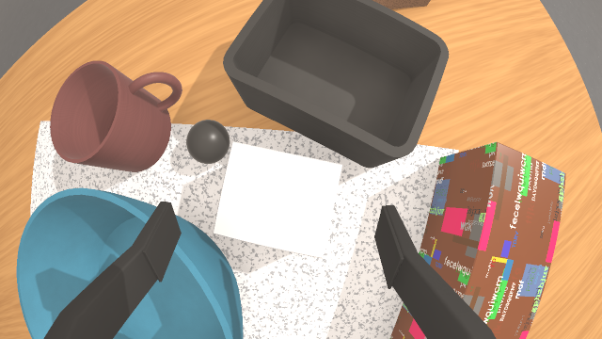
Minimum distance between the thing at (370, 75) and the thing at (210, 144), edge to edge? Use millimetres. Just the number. 31
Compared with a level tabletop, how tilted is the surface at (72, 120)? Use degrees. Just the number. 90
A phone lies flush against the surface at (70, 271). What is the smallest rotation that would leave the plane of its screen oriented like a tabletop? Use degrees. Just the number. 78
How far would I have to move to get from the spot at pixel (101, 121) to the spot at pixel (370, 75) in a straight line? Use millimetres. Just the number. 306
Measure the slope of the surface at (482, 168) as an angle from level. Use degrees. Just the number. 90
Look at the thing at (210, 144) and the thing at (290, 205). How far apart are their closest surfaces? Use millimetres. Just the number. 18
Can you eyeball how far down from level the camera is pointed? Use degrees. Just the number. 85
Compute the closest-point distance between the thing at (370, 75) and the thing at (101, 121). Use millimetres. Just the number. 51
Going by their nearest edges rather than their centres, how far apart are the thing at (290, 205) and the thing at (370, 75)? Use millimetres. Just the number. 20
